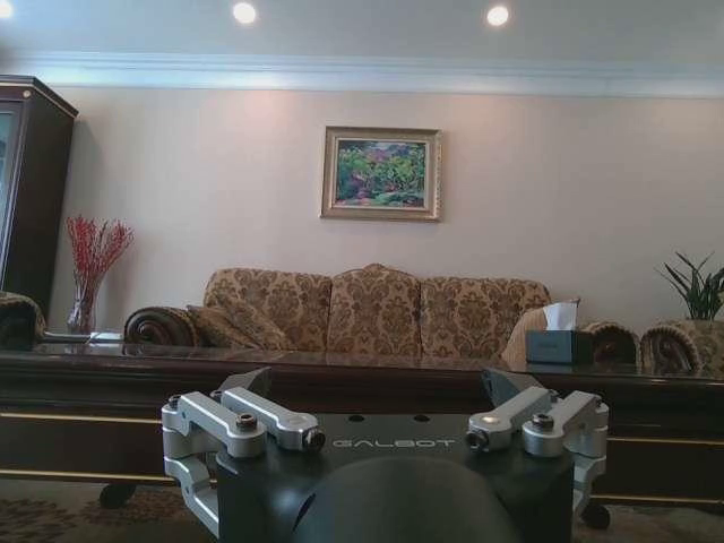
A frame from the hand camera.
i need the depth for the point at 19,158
260.5 centimeters.
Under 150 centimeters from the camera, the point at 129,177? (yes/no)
No.
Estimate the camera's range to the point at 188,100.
308.3 centimeters.
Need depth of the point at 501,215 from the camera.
291.2 centimeters.
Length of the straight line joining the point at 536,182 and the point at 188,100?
246.6 centimeters.
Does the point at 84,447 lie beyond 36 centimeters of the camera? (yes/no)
Yes.
